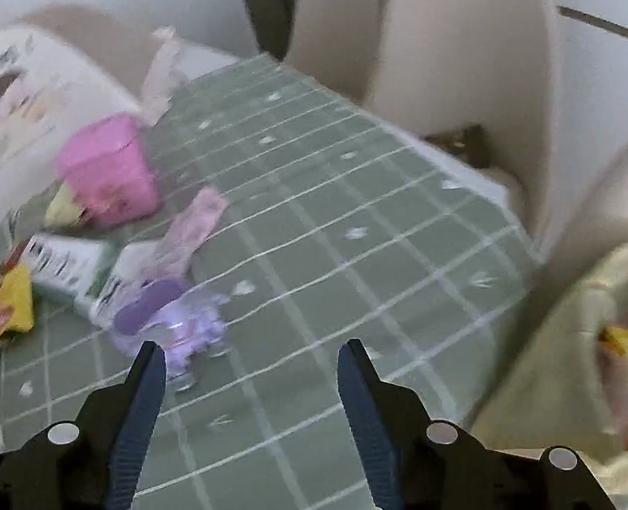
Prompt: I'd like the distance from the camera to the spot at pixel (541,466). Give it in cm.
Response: 7 centimetres

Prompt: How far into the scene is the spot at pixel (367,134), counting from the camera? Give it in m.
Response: 0.44 metres

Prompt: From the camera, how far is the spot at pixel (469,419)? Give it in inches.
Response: 10 inches

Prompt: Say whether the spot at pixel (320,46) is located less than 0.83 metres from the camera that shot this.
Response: no

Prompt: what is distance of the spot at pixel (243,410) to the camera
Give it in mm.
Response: 247 millimetres

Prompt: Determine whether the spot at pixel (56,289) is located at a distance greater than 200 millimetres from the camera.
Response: yes

